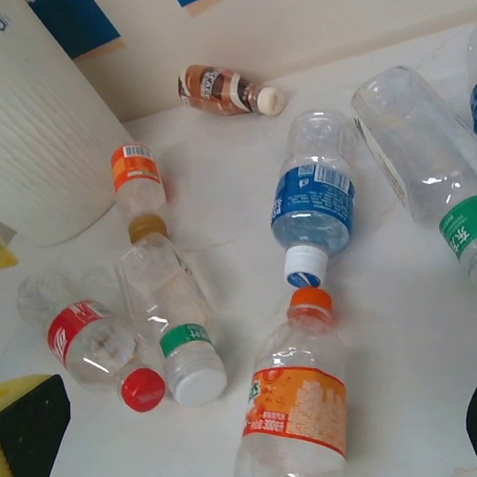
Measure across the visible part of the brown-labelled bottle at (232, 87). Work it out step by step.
Real size ≈ 5.3 cm
Edge pixels: (226, 114), (236, 72)
Size in the image = √((236 - 226)² + (114 - 72)²) = 43 px
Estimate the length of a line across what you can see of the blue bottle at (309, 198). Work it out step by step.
Real size ≈ 6.0 cm
Edge pixels: (276, 195), (354, 202)
Size in the image = √((354 - 276)² + (202 - 195)²) = 78 px
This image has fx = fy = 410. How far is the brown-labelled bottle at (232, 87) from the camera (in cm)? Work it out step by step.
Depth = focal length · real size / size in the image = 410 · 5.3 / 43 = 50.5 cm
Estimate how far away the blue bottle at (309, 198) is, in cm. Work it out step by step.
Depth = focal length · real size / size in the image = 410 · 6.0 / 78 = 31.5 cm
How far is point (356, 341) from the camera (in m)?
0.284
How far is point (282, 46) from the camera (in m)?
0.532
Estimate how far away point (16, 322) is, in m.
0.515
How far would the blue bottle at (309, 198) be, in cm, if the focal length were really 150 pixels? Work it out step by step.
Depth = focal length · real size / size in the image = 150 · 6.0 / 78 = 11.5 cm
